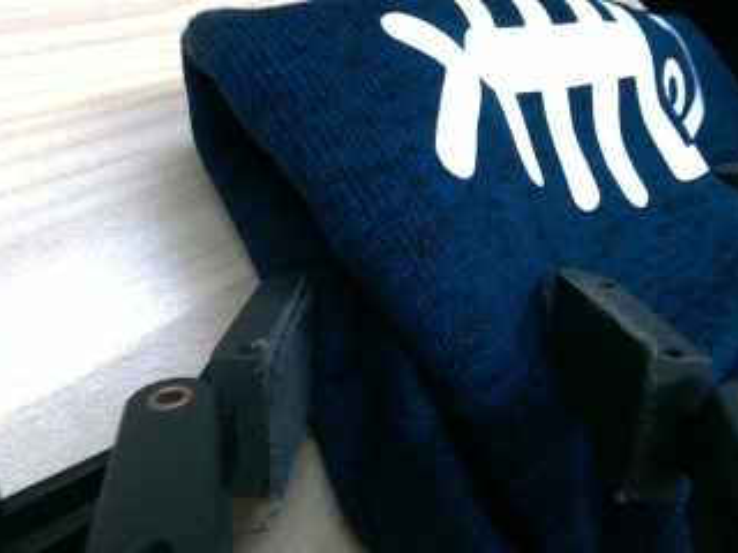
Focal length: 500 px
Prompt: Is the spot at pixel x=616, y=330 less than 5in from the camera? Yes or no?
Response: Yes

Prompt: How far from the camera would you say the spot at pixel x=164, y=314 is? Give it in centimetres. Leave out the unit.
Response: 10.5

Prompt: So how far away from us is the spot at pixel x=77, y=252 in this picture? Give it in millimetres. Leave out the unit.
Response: 103

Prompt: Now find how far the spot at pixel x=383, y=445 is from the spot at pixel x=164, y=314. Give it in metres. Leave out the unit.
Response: 0.054

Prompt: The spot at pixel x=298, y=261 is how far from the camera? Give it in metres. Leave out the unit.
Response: 0.092

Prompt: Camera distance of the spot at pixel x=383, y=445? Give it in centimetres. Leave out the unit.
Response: 7.9

